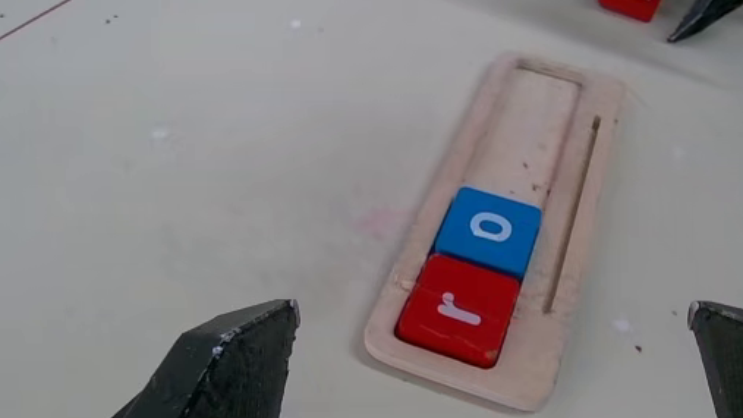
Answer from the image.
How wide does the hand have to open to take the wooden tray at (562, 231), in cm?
6.0 centimeters.

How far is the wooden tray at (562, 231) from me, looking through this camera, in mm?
203 millimeters.

